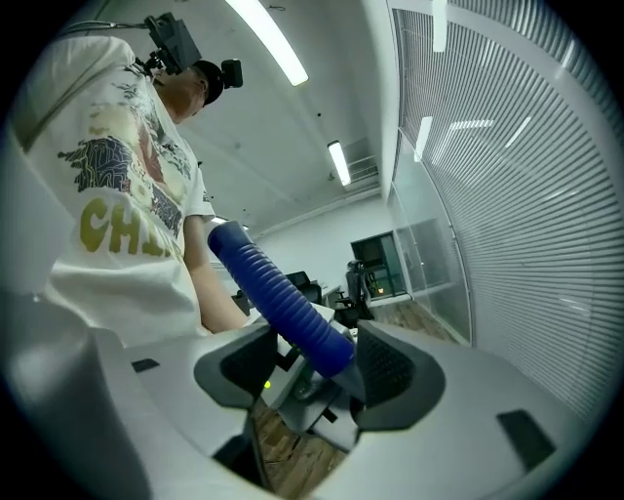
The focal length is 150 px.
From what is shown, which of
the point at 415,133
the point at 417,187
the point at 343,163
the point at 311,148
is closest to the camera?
the point at 415,133

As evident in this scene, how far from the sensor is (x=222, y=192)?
3.470 m

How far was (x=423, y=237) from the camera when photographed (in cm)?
197.3

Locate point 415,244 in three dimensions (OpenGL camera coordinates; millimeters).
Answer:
(1889, 100, -2427)

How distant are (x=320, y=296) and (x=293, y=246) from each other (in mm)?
3668

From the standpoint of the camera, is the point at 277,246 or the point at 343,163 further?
the point at 277,246

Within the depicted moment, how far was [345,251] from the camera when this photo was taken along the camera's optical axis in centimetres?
451.7

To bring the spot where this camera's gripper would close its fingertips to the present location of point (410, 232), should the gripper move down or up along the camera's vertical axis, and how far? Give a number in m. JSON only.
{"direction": "up", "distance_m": 0.384}

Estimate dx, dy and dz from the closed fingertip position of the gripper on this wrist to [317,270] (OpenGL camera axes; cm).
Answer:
(9.8, -60.4, -466.0)

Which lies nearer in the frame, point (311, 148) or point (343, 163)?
point (343, 163)

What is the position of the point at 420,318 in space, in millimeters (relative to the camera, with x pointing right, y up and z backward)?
(1972, -1280, -2235)

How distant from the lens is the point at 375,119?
1.888 m

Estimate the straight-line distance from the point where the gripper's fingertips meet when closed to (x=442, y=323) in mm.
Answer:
2760

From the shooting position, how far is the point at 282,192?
415.5 centimetres

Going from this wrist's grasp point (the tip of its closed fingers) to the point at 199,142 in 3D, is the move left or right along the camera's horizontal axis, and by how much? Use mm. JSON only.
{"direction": "left", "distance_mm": 2178}

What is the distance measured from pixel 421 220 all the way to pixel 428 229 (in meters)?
0.220

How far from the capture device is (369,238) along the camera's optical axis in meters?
4.348

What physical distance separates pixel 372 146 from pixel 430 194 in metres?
2.344

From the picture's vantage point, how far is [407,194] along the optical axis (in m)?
2.136

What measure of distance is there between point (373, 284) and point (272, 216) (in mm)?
4270

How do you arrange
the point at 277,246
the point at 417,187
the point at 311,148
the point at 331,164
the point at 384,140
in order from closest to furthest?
the point at 417,187 < the point at 384,140 < the point at 311,148 < the point at 331,164 < the point at 277,246

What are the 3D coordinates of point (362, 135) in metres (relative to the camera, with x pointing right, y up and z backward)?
(1.128, 2.718, -2.873)

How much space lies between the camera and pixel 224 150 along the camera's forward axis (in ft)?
7.953

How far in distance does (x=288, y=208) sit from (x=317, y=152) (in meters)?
2.315

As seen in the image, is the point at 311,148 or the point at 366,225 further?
the point at 366,225

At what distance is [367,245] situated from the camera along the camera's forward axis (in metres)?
4.481

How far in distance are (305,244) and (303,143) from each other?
9.988 ft
